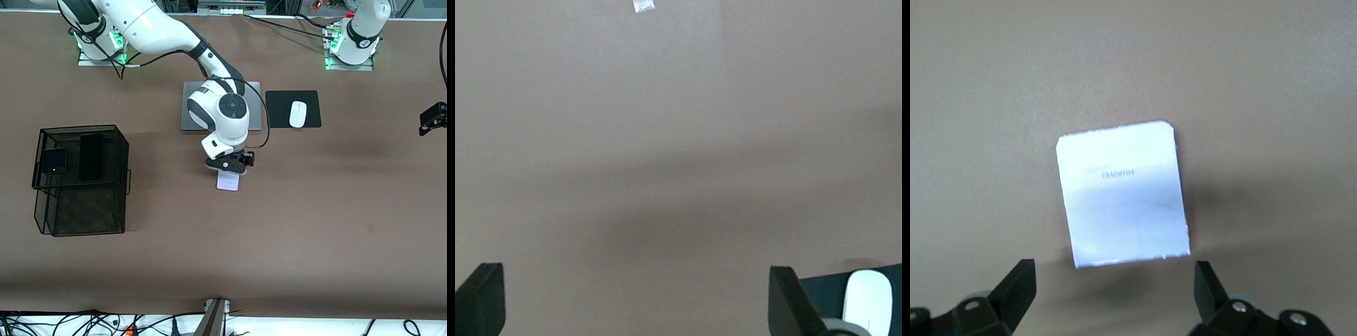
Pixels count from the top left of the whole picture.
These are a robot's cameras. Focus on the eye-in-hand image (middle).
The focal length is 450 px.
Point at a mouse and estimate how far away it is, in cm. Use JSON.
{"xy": [868, 303], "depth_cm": 56.3}
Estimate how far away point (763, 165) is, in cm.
56.4
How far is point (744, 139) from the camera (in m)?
0.562
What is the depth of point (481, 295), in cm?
13.2
